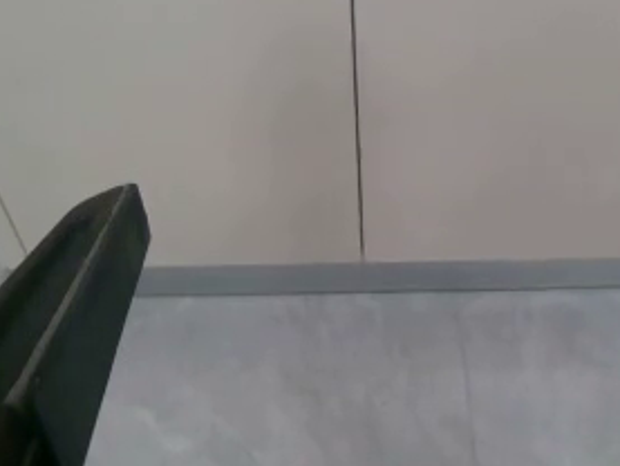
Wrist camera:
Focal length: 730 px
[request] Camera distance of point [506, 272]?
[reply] Approximately 0.977 m.
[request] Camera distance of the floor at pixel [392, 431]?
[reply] Approximately 0.854 m.
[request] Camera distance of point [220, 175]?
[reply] Approximately 0.822 m.
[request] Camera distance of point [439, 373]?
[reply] Approximately 0.908 m.
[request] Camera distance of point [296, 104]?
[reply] Approximately 0.752 m.
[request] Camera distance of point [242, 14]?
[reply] Approximately 0.686 m.
